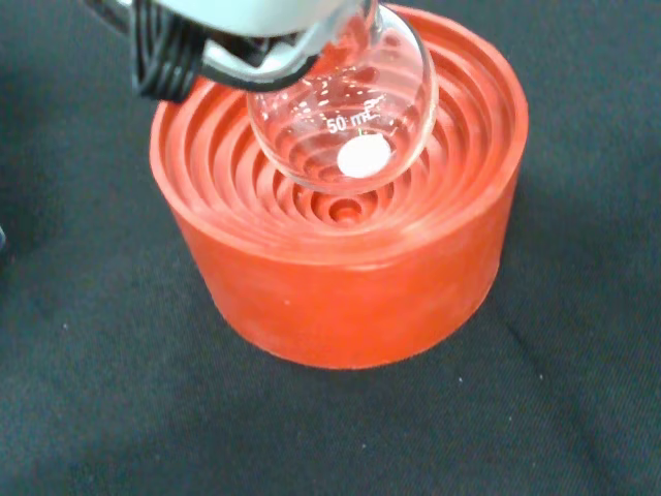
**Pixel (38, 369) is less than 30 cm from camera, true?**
Yes.

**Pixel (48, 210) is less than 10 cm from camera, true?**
No.

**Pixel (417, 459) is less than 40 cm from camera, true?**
Yes.

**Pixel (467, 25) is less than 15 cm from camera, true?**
No.

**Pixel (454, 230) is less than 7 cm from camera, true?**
No.

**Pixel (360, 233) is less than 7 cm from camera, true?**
No.

